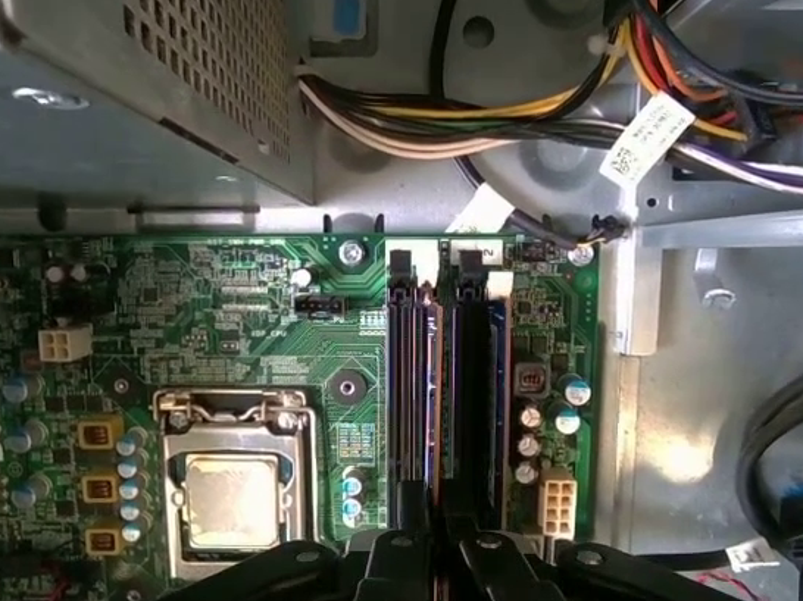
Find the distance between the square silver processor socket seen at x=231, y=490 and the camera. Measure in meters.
roughly 0.190 m

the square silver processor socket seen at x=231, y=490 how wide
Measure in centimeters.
roughly 3.1 cm

